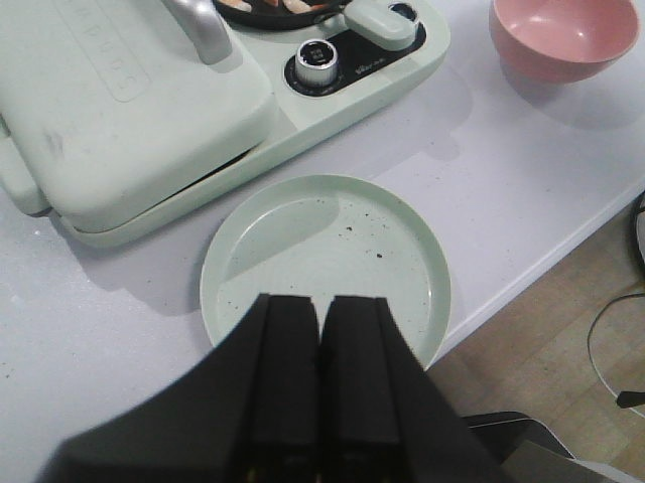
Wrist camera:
how about the spot at <309, 200>, is it farther than 20cm from the camera
A. Yes
B. No
=> A.
how about the spot at <115, 265>, is it farther than 30cm from the camera
A. No
B. Yes
=> B.
how about the spot at <131, 186>, is it farther than 20cm from the camera
A. Yes
B. No
=> A.
